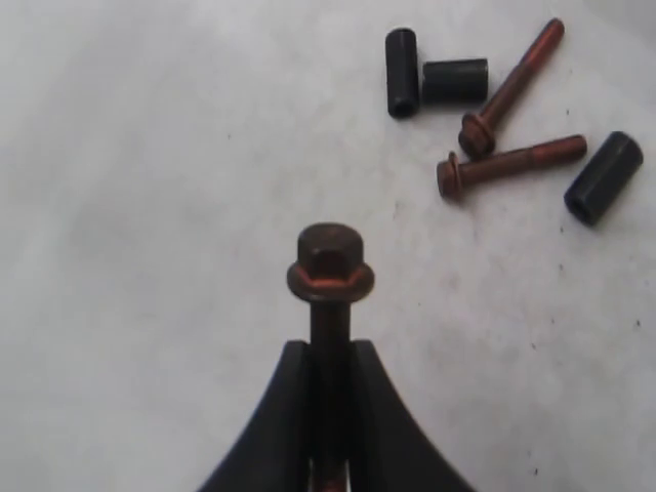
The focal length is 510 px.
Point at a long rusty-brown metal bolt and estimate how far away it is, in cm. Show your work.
Position in the image: (477, 140)
Edge pixels: (466, 153), (543, 28)
Span in pixels = √((543 - 466)² + (153 - 28)²) = 147 px
True span ≈ 7.1 cm
Distance from the camera = focal length · true span / span in pixels = 510 · 7.1 / 147 = 24.6 cm
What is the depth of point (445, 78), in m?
0.23
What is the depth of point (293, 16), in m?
0.26
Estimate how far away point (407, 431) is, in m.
0.09
